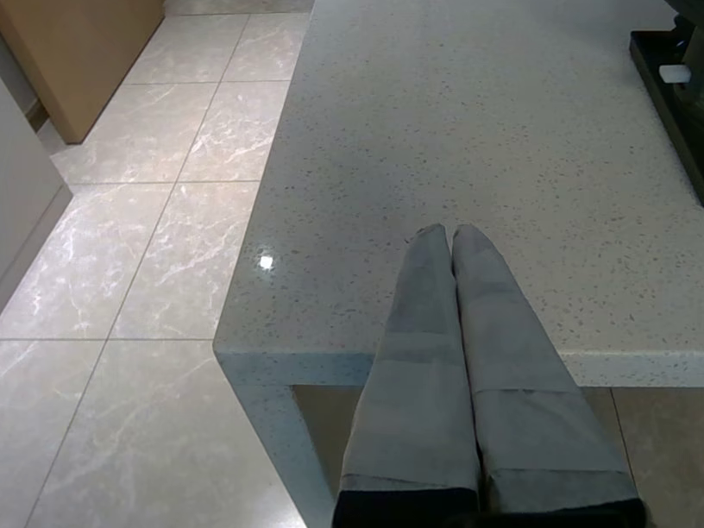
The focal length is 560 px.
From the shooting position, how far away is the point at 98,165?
76.68 inches

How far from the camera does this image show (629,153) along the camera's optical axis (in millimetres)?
439

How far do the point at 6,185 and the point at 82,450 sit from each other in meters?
0.77

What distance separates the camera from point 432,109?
0.50 metres

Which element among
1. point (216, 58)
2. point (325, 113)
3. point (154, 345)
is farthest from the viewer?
point (216, 58)

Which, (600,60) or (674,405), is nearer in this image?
(600,60)

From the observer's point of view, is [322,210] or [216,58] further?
[216,58]

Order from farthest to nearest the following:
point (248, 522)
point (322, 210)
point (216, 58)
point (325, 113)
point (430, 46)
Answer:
point (216, 58) > point (248, 522) > point (430, 46) > point (325, 113) > point (322, 210)

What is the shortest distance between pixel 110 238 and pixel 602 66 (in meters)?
1.49

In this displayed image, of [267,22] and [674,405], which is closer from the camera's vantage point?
[674,405]

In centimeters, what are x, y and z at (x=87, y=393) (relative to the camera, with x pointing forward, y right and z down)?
(132.4, -59.9, 29.6)

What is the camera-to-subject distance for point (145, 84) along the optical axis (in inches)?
91.28

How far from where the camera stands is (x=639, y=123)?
462 mm

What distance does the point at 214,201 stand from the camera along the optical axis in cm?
176.4

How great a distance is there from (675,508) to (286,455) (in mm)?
885

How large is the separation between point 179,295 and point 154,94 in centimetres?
109.6

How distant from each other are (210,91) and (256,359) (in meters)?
2.07

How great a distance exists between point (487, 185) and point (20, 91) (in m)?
1.98

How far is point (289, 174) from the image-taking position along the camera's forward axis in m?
0.46

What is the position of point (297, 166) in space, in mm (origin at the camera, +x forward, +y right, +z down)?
(463, -44, -79)

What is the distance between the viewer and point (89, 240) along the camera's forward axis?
169.0 centimetres

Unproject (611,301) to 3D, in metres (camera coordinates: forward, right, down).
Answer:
(0.344, 0.164, 0.024)

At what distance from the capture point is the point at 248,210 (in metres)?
1.73
